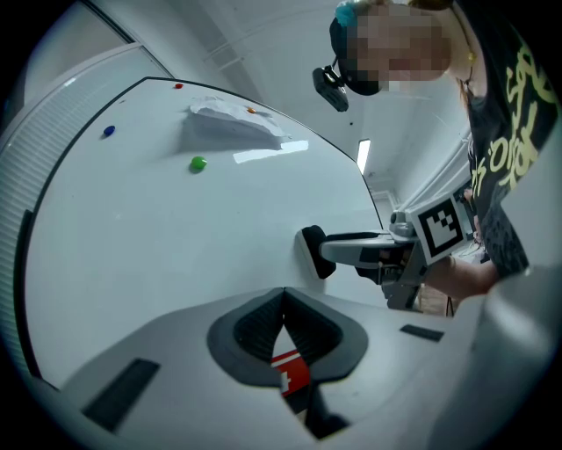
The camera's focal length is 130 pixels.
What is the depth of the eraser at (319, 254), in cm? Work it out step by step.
True size ≈ 11.0 cm
Edge pixels: (306, 226), (329, 276)
Apparent size = √((329 - 306)² + (276 - 226)²) = 55 px
Depth = focal length × true size / apparent size = 130 × 11.0 / 55 = 26.0 cm
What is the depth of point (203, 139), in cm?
24.7
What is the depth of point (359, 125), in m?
2.13
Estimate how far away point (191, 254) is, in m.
0.17
